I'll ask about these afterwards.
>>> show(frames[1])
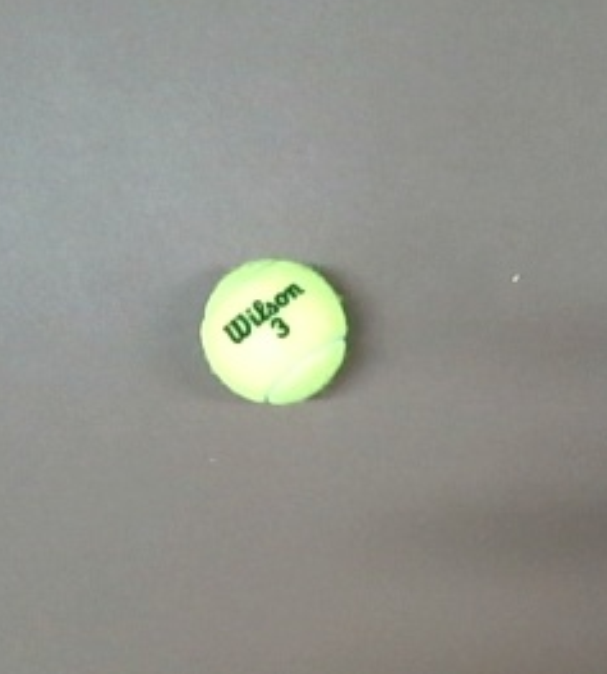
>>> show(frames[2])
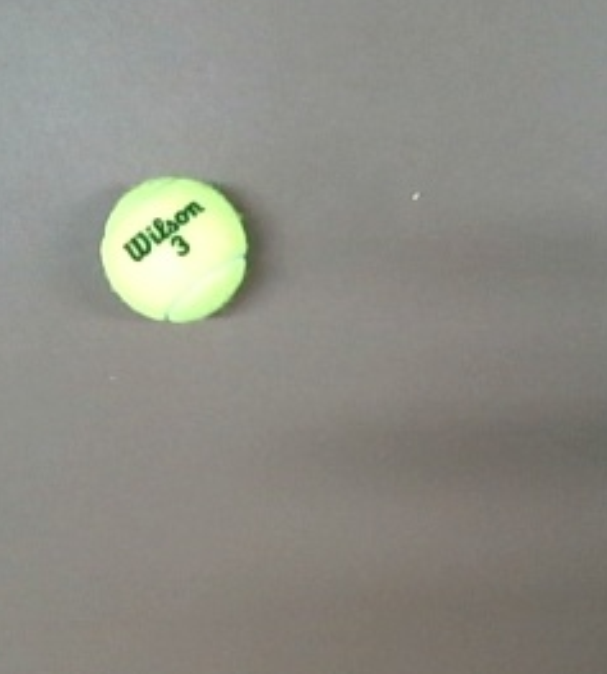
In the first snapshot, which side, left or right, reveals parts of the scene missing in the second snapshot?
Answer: left
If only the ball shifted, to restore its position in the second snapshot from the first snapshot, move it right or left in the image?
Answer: left
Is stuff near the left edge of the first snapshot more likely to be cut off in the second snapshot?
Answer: yes
